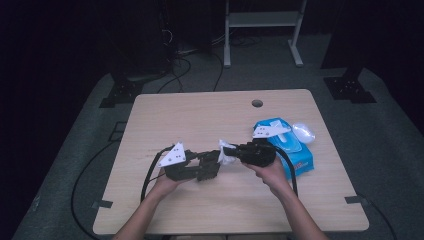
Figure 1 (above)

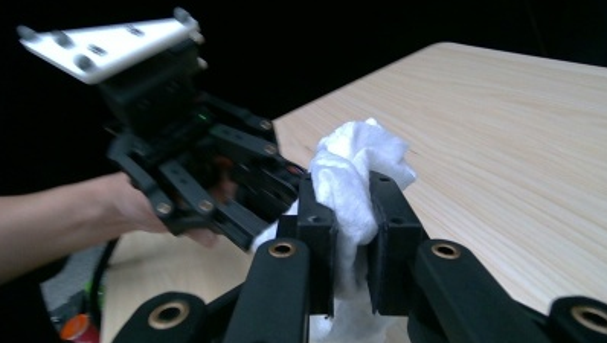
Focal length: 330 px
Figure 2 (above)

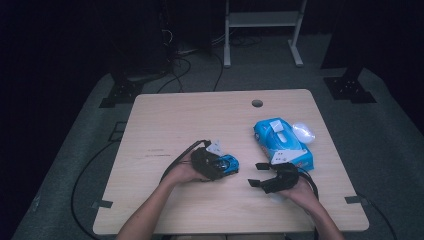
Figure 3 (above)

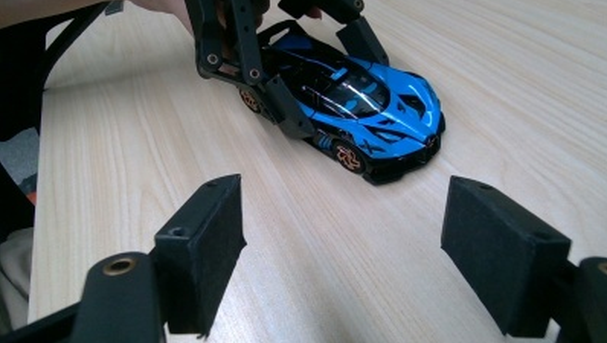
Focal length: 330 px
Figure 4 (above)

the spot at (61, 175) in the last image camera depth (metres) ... 0.23
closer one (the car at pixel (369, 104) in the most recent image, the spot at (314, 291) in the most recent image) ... spot at (314, 291) in the most recent image
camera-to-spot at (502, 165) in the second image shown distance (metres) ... 0.30
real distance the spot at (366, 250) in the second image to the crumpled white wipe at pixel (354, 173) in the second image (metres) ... 0.02
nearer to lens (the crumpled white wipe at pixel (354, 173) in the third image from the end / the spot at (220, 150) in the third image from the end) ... crumpled white wipe at pixel (354, 173) in the third image from the end
